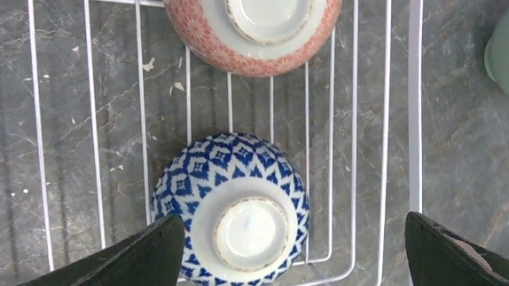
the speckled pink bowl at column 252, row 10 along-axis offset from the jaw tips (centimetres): 11.3
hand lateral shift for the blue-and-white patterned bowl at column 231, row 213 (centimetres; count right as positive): -3.7
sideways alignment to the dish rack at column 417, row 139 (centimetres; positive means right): +7.6
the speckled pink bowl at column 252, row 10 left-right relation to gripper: left
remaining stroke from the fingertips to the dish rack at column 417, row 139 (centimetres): 8.5
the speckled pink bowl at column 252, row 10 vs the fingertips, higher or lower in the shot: higher
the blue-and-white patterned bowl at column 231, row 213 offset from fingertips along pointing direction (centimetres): 4.6
